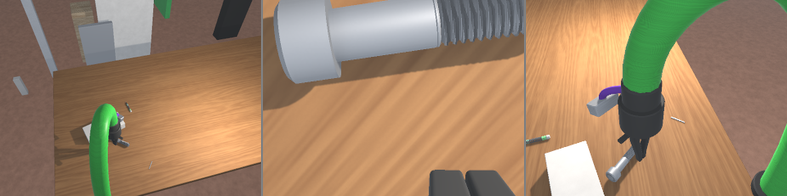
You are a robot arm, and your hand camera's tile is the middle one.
Question: Looking at this photo, what's the depth of the spot at (416, 188)? Measure in cm. Use a full sentence.
Answer: The range from the camera to the spot at (416, 188) is 20.4 cm.

Question: If I'm looking through this camera, how far away is the bolt at (423, 21)? Measure in cm. Use a full sentence.
Answer: Seen from the camera, the bolt at (423, 21) lies at a depth of 15.9 cm.

Question: How far away does the spot at (323, 182) sit from the point where this was shot? Measure in cm. Use a full sentence.
Answer: The z-distance from the camera to the spot at (323, 182) is 20.2 cm.

Question: how far away is the spot at (335, 188) from the camera in this shot
Measure in cm. Use a full sentence.
Answer: The distance between the lens and the spot at (335, 188) is 20.3 cm.

Question: i need the depth for the spot at (440, 125)
Measure in cm. Use a full sentence.
Answer: In camera coordinates, the spot at (440, 125) has a depth of 19.6 cm.

Question: Quick check: how far is the bolt at (423, 21) from the spot at (322, 136)? Measure in cm. Use a full sentence.
Answer: The distance from the bolt at (423, 21) to the spot at (322, 136) is 7.0 cm.

Question: What depth would a depth sensor at the camera report for the spot at (278, 188)? Measure in cm. Use a full sentence.
Answer: Along the camera's viewing axis, the spot at (278, 188) is 20.2 cm out.

Question: Checking: how far is the spot at (318, 87) from my camera right now? Measure in cm. Use a full sentence.
Answer: From the lens, the spot at (318, 87) is about 19.0 cm away.

